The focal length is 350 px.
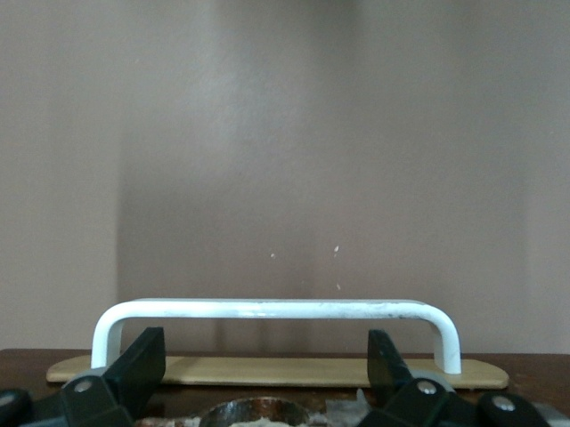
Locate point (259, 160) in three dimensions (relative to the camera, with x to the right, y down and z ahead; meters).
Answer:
(-0.024, -0.049, 0.300)

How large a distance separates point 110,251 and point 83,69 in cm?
16.4

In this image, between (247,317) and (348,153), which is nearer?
(247,317)

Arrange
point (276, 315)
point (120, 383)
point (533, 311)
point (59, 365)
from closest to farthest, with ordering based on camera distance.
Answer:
point (120, 383), point (276, 315), point (59, 365), point (533, 311)

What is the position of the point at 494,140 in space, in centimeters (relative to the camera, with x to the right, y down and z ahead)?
(17.7, -6.6, 29.2)

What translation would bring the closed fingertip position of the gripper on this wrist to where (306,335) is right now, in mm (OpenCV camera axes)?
(27, 41, 135)

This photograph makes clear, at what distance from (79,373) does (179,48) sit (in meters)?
0.263

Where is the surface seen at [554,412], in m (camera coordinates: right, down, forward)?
(0.098, 0.072, 0.127)

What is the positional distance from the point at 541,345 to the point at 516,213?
0.374 ft

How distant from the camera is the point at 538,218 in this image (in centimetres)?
29.1

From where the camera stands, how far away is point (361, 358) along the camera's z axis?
18.1 centimetres

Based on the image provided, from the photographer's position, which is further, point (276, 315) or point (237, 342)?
point (237, 342)

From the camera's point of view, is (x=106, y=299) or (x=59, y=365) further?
(x=106, y=299)

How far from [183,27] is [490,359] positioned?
343 mm

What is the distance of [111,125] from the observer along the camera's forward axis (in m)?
0.305

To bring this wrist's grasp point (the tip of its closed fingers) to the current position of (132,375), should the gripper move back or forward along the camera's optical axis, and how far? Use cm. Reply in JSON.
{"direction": "back", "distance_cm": 4.5}

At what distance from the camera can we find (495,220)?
0.293 meters

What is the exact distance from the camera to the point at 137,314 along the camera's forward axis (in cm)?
16.3

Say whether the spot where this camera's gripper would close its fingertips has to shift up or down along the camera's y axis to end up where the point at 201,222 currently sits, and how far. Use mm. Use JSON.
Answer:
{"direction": "up", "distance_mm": 57}

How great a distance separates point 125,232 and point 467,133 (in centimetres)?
31.0

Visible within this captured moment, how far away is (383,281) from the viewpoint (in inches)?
11.67

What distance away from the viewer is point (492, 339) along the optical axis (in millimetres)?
293

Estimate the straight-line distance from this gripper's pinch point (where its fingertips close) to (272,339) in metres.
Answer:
0.144

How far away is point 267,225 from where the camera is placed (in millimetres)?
300

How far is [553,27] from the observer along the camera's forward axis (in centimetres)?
29.0

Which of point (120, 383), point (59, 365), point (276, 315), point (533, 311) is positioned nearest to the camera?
point (120, 383)

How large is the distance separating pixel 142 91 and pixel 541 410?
1.113 ft
